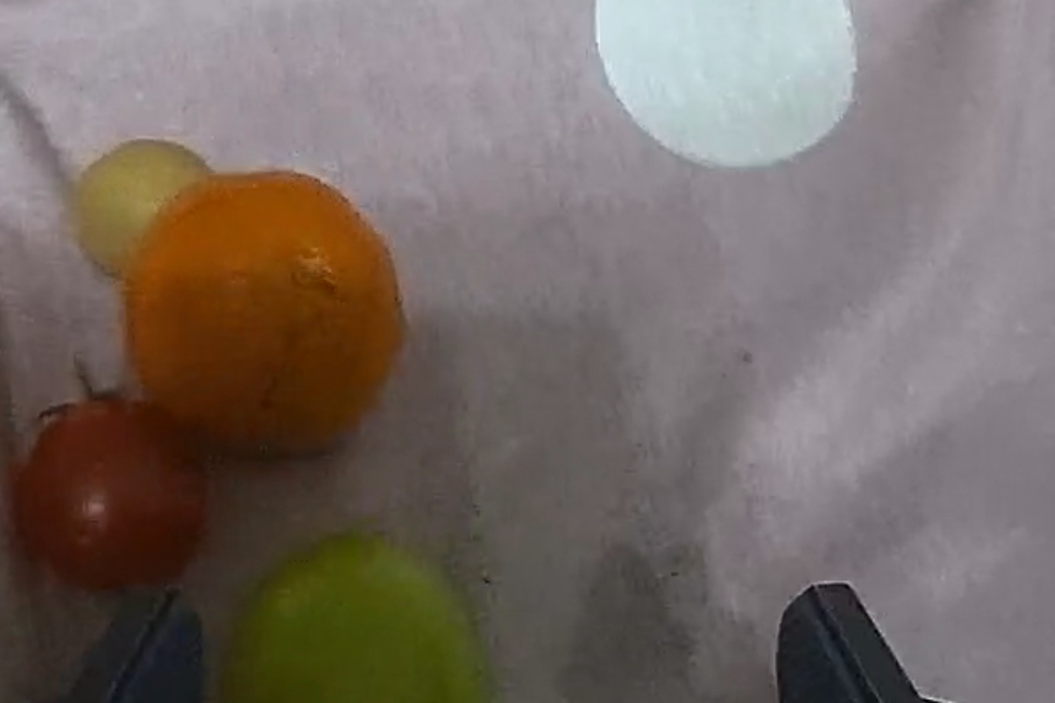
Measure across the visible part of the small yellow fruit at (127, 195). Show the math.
Actual span ≈ 2.4 cm
Edges: (81, 248), (173, 143)
Span in the image = √((173 − 81)² + (248 − 143)²) = 140 px
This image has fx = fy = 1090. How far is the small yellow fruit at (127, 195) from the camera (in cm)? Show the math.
Distance = focal length × actual span ÷ span in the image = 1090 × 2.4 ÷ 140 = 18.7 cm
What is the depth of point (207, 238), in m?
0.151
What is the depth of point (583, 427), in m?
0.185
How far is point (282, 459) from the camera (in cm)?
17.4
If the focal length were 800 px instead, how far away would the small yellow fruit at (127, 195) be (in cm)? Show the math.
Distance = focal length × actual span ÷ span in the image = 800 × 2.4 ÷ 140 = 13.7 cm
